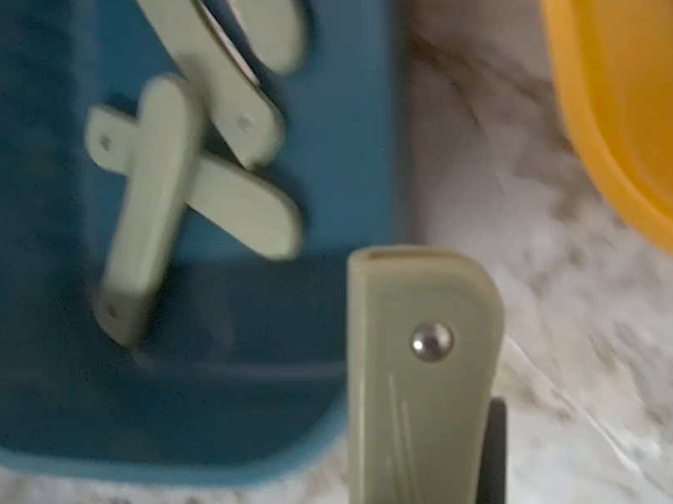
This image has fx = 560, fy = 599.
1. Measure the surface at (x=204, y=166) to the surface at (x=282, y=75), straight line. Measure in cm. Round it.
4 centimetres.
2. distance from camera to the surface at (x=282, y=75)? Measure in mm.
216 millimetres.
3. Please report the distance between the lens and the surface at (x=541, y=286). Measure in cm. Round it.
18 centimetres.
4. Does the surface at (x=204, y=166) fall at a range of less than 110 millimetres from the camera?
No.
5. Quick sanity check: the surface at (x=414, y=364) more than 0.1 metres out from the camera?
No.
